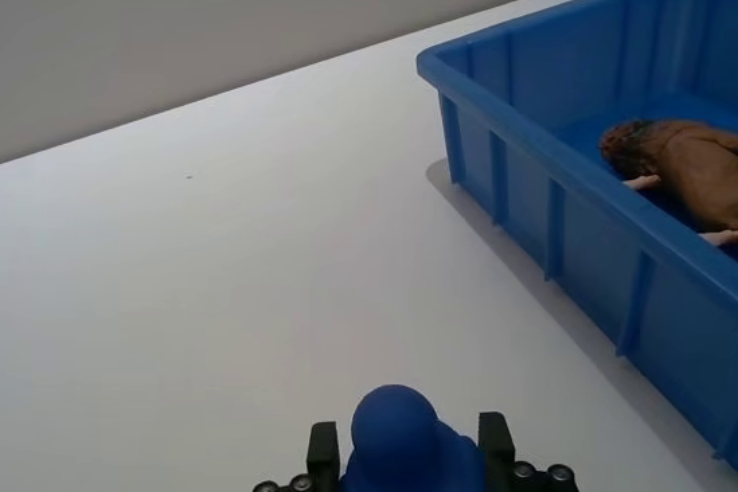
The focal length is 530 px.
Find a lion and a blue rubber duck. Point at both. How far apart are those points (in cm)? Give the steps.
Lion: pixel (713, 182), depth: about 21.2 cm
Blue rubber duck: pixel (406, 484), depth: about 14.8 cm
Offset in the image plane: about 15.8 cm
Depth offset = 21.2 - 14.8 = 6.4 cm
Straight-line distance = sqrt(offset in the image plane^2 + depth offset^2) = sqrt(15.8^2 + 6.4^2) = 17.0 cm
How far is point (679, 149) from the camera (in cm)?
22.6
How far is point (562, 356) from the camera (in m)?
0.20
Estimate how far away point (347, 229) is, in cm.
28.0
